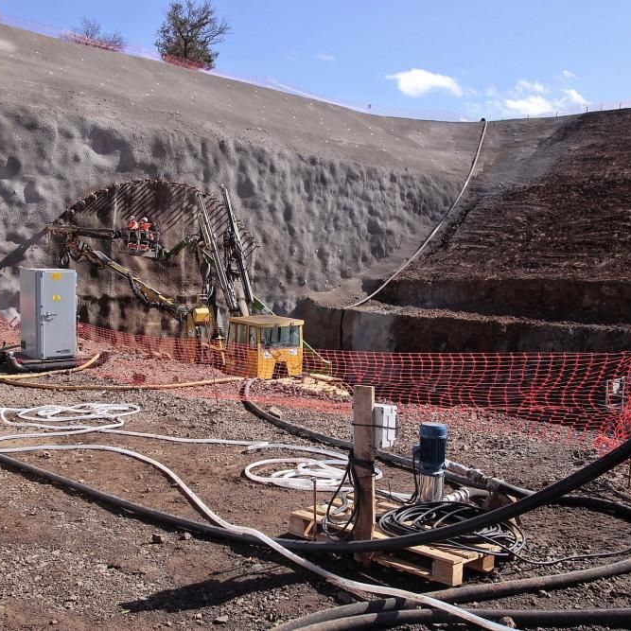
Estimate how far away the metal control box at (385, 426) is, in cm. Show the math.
Endpoints: (385, 403), (385, 449)
Physical span ~ 30.9 cm
Apparent span = 449 - 403 = 46 px
Focal length ~ 710 px
Depth = focal length * physical span / apparent span = 710 * 30.9 / 46 = 476.9 cm
